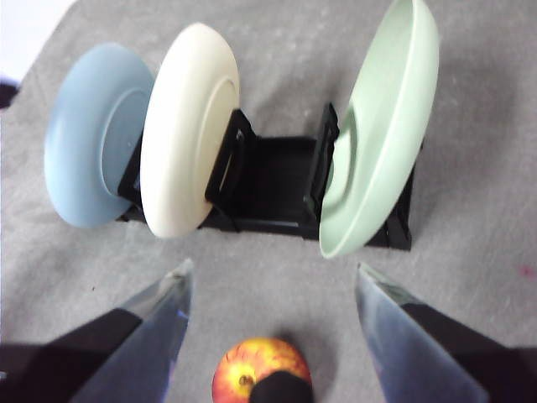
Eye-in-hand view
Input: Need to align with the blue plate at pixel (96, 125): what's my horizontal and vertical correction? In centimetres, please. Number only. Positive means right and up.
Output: (-16.9, 0.8)
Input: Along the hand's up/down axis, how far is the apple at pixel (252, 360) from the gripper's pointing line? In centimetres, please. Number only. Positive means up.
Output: -13.8
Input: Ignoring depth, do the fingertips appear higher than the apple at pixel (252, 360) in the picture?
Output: yes
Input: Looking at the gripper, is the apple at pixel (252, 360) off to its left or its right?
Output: left
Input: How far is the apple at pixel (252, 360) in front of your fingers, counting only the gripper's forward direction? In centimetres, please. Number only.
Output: 11.3
